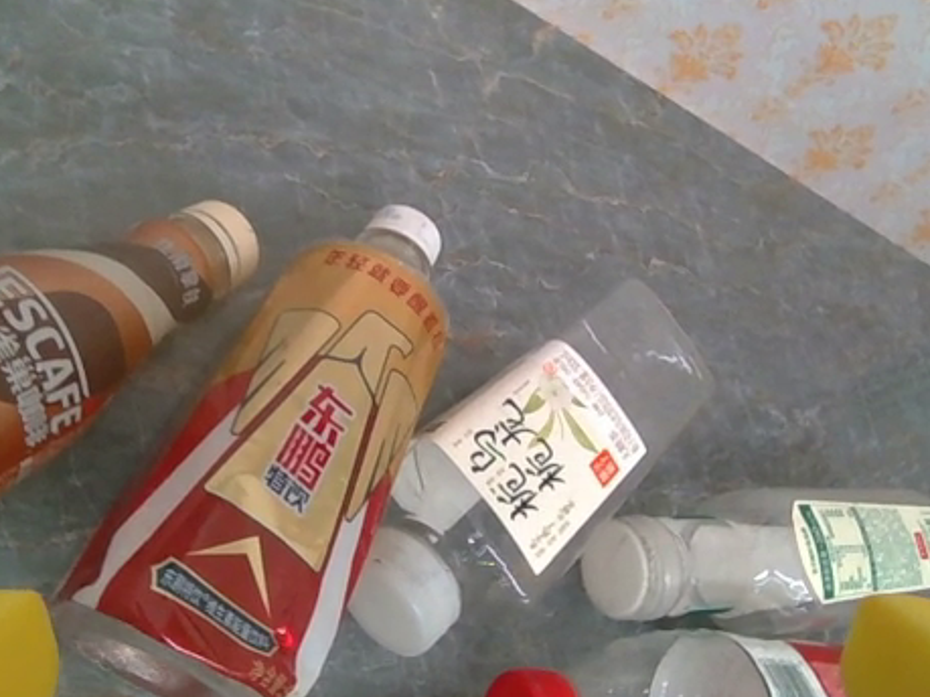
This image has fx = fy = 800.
(1) If I drag the red-and-gold labelled bottle located at (276, 456) straight toward the green label located at (811, 560), which way does it move in the image, left or right?
Solution: Right
(2) If the red-and-gold labelled bottle located at (276, 456) and the green label located at (811, 560) were packed into a tray keeping their left-to-right order from the photo, which end would the green label located at (811, 560) go in, right or left?
Solution: Right
(3) If the camera fired its flash, would the red-and-gold labelled bottle located at (276, 456) catch more of that light than the green label located at (811, 560)?
Solution: Yes
